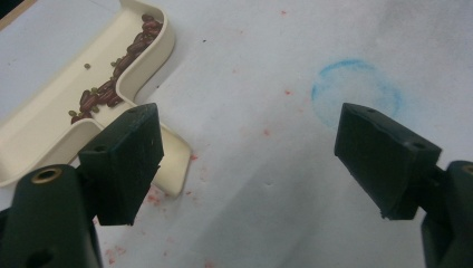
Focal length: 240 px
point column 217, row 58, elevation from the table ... 0 mm.
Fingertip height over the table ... 34 mm.
